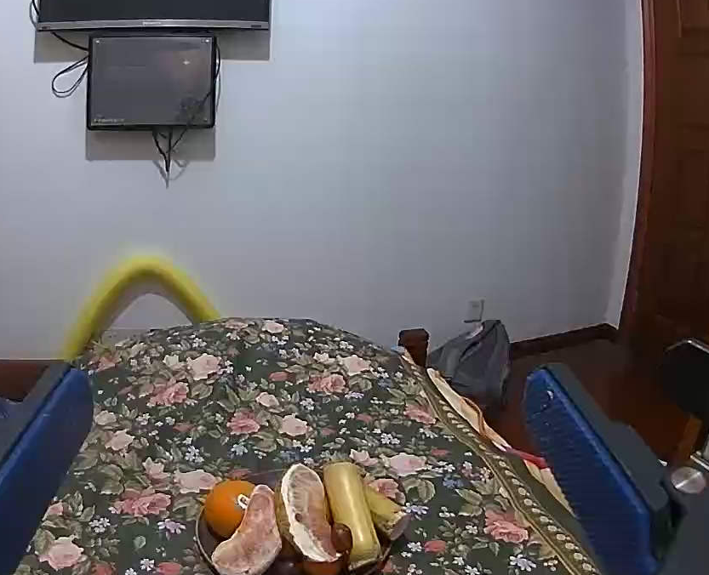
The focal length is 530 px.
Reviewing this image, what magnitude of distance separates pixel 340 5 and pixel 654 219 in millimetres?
1649

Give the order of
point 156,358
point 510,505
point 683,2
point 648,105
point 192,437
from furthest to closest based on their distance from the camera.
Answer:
1. point 648,105
2. point 683,2
3. point 156,358
4. point 192,437
5. point 510,505

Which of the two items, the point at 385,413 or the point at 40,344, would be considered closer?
the point at 385,413

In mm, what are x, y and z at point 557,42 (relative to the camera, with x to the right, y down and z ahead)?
(874, -994, 1904)

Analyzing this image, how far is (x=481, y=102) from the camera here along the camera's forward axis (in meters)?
1.853

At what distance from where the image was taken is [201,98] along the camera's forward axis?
4.698 ft

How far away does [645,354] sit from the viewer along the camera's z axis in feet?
7.228

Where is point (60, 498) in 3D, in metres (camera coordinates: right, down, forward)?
(-0.305, 0.238, 0.467)

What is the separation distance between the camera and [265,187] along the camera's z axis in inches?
65.43

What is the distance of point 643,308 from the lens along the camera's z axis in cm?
221.0

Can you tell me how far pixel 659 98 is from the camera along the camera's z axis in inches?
76.82

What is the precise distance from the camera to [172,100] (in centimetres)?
140.2

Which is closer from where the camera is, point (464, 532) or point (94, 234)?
point (464, 532)

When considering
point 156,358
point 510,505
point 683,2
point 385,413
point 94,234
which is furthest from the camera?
point 683,2

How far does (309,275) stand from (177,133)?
65.7 cm

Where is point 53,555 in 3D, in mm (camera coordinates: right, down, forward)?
(-269, 261, 383)

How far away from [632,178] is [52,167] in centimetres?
240.5

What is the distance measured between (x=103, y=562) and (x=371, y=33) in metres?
1.693

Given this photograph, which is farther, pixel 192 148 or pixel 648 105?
pixel 648 105

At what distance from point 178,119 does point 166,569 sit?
1312 millimetres

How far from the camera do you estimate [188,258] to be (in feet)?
5.385

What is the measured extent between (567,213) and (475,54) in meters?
0.820

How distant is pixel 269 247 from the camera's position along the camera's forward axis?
1.730 m
